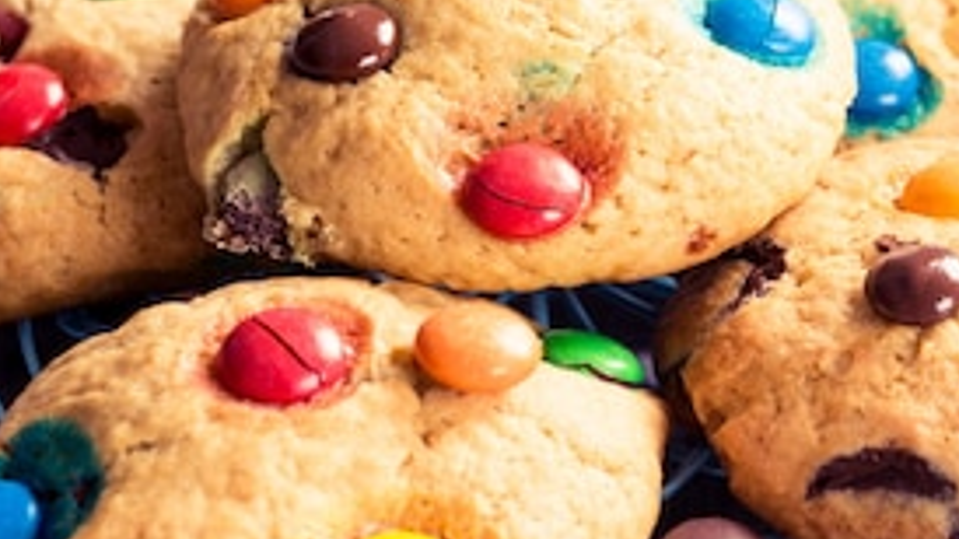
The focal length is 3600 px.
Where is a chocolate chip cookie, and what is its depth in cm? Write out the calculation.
Location: (509, 78)
Opposite edges: (180, 85), (852, 57)
Size in pixels = sqrt((852 - 180)**2 + (85 - 57)**2) = 673 px
Real size ~ 7.2 cm
Distance from the camera = focal length * real size / size in pixels = 3600 * 7.2 / 673 = 38.5 cm
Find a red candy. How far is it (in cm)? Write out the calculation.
Location: (285, 358)
Opposite edges: (215, 369), (351, 344)
Size in pixels = sqrt((351 - 215)**2 + (369 - 344)**2) = 138 px
Real size ~ 1.4 cm
Distance from the camera = focal length * real size / size in pixels = 3600 * 1.4 / 138 = 36.5 cm
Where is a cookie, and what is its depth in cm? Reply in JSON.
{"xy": [302, 523], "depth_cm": 35.3}
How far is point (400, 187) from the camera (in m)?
0.379
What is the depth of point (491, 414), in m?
0.368
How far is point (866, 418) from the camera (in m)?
0.378
